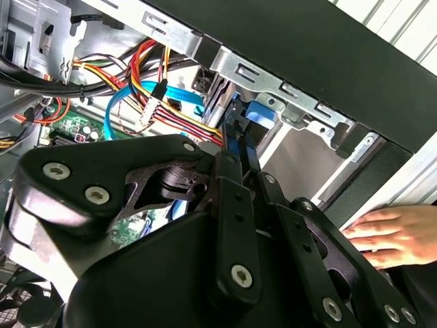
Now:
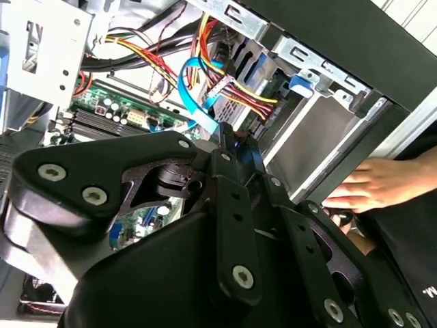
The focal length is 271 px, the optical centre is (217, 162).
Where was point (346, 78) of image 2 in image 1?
[317, 106]
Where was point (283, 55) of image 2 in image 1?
[226, 74]
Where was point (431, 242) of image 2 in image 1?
out of view
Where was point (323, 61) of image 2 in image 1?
[281, 82]
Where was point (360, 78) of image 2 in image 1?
[333, 106]
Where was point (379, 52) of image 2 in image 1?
[355, 72]
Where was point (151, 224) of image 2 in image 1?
hidden
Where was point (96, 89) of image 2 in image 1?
[76, 117]
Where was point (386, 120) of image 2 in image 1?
[379, 162]
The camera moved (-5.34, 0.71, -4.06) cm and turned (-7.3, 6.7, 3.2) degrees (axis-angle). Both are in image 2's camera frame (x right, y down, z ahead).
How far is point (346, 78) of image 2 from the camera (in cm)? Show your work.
Same point in image 1: (317, 106)
Lens distortion: small
With the camera's turn undone = (317, 106) rotated by (7.3, -6.7, -3.2) degrees = (281, 67)
Shift in x = 281 - 346 = -65 px
Pixels from centre = 281 - 217 = 64 px
Depth = (focal length * move right - pixels from centre * move ahead) / shift = (271 * (-5.34) - 64 * (-4.06)) / (-65) = (-1447.14 - (-259.84)) / (-65) = -1187.3 / (-65) = 18.3 cm
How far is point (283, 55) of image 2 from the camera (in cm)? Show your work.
Same point in image 1: (226, 74)
Lens distortion: small
With the camera's turn undone = (226, 74) rotated by (7.3, -6.7, -3.2) degrees = (188, 34)
Shift in x = 188 - 283 = -95 px
Pixels from centre = 188 - 217 = -29 px
Depth = (focal length * move right - pixels from centre * move ahead) / shift = (271 * (-5.34) - (-29) * (-4.06)) / (-95) = (-1447.14 - 117.74) / (-95) = -1564.88 / (-95) = 16.5 cm
